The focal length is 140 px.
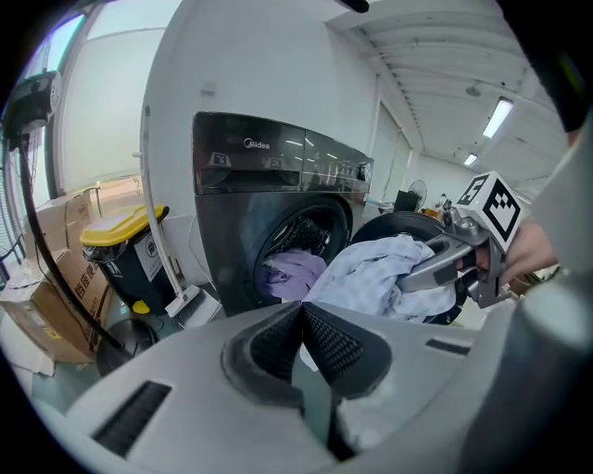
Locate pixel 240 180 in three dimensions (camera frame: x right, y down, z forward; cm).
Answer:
(-10.1, -9.1, 22.6)

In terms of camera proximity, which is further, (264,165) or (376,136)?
(376,136)

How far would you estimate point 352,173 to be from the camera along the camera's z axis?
40.0 cm

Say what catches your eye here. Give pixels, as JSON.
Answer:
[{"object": "yellow-lidded bin", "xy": [125, 230]}]

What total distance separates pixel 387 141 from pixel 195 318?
152.55 inches

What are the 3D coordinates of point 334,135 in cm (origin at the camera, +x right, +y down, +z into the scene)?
(36.4, -100.3, 124.6)

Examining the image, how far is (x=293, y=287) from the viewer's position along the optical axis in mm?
441

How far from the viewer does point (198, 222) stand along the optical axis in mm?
215

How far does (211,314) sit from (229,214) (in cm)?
72.9

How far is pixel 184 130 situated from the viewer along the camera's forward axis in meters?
0.56

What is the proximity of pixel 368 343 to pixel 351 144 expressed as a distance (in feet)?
6.29

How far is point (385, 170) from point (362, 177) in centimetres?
327.1

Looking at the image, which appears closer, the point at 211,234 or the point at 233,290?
the point at 211,234

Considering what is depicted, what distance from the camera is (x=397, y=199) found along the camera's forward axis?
2.32 meters

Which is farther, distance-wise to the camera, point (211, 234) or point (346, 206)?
point (346, 206)

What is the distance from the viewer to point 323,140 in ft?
0.93

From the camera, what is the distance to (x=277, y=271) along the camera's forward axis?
0.47m

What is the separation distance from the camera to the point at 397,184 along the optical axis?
3826 mm
